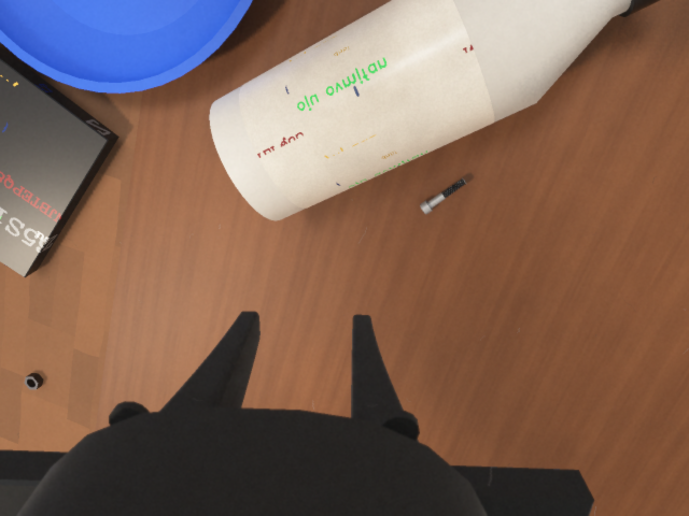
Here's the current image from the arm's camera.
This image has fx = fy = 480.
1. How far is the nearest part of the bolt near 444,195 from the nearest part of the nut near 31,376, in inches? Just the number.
11.0
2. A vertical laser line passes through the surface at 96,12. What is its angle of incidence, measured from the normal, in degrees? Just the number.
0
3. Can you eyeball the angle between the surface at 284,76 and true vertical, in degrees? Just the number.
45
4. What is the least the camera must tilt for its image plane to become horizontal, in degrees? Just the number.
20
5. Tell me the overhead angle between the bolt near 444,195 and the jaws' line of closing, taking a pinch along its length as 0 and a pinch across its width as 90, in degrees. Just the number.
39
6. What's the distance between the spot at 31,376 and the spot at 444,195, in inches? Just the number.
11.5
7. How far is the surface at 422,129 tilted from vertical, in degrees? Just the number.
47
